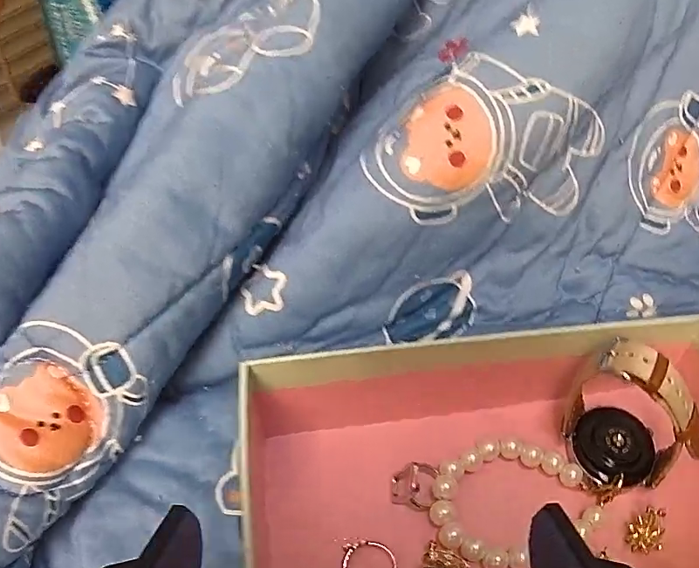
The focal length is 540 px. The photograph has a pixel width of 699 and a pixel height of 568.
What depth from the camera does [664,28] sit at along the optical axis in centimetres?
22.4

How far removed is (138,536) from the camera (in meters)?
0.17

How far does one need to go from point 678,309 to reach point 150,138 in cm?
29.6

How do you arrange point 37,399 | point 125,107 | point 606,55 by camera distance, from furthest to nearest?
1. point 125,107
2. point 606,55
3. point 37,399

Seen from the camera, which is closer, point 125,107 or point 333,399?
point 333,399

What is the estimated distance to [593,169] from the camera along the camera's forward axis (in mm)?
246

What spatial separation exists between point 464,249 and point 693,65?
6.98 inches

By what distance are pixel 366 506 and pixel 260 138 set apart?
147 millimetres

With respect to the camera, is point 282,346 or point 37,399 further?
point 282,346

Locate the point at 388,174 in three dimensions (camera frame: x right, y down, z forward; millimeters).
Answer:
(16, -47, 227)

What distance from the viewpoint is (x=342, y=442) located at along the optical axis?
21.1 centimetres

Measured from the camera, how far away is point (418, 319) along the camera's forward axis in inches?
10.07

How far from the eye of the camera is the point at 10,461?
0.506 ft

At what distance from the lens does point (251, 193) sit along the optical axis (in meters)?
0.20

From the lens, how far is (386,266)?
0.776ft

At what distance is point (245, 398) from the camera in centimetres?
17.0

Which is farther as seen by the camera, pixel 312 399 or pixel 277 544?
pixel 312 399

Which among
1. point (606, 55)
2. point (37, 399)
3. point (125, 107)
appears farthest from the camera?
point (125, 107)

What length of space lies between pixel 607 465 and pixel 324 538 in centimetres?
11.8

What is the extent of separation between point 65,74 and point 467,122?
222mm

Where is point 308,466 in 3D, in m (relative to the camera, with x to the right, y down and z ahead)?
(-0.016, 0.071, 0.203)

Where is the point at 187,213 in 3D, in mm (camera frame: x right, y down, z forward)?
(-60, -27, 193)

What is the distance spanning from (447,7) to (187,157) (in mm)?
180
